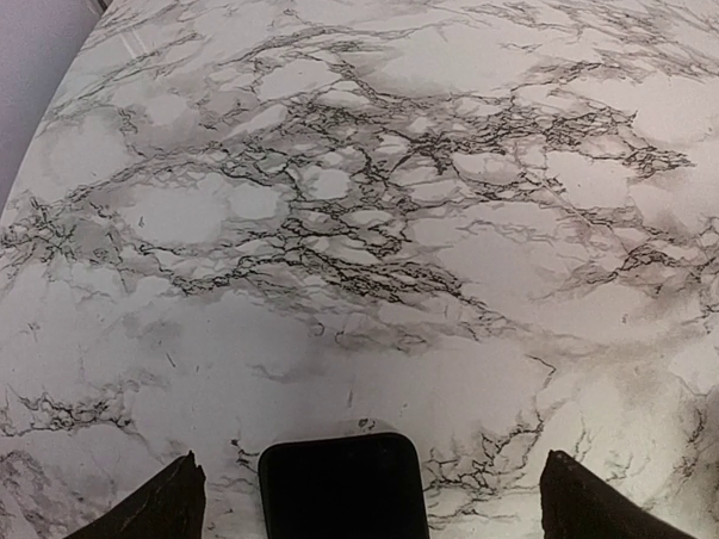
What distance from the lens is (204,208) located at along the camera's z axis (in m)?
0.227

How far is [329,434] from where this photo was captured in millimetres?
175

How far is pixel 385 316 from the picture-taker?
19.3cm

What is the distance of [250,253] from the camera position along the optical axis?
212mm

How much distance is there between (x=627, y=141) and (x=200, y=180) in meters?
0.282

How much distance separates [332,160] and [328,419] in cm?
14.3

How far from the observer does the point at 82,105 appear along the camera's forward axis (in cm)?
28.5

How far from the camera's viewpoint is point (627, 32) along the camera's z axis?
26.8cm

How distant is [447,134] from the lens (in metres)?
0.231

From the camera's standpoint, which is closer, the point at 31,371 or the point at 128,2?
the point at 31,371

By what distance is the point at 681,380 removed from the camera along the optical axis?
164 millimetres

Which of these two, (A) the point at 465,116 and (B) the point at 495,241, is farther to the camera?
(A) the point at 465,116

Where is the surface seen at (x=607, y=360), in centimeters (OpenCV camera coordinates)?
(12.5, 4.6, 17.4)

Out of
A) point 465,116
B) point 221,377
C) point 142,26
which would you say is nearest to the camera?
point 221,377

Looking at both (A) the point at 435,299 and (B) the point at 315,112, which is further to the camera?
(B) the point at 315,112

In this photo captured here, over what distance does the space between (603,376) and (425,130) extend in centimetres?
17.2

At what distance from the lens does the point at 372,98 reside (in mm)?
247

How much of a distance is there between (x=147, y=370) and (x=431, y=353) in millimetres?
149

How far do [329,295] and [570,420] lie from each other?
13.5cm

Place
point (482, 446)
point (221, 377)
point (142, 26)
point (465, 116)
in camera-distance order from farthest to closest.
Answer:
point (142, 26)
point (465, 116)
point (221, 377)
point (482, 446)

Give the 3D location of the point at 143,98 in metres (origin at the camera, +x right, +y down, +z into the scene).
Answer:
(-0.175, -0.138, 0.274)

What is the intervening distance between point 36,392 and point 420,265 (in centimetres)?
25.1

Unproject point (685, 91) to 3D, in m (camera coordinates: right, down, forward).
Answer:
(0.273, -0.151, 0.239)
